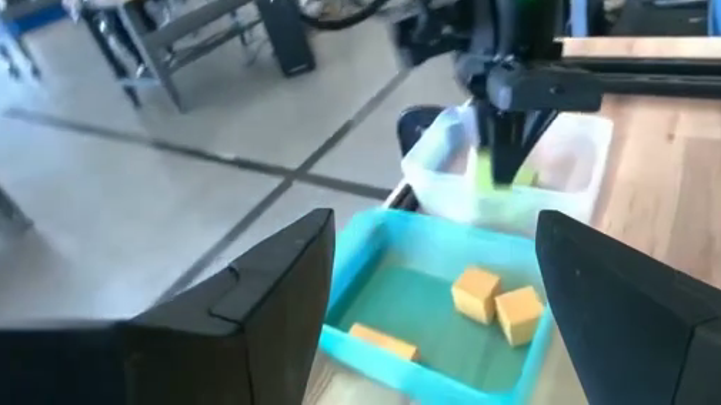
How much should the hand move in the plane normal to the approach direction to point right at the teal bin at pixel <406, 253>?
left by 7 mm and down by 186 mm
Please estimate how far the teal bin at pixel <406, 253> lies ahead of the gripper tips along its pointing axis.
286 mm
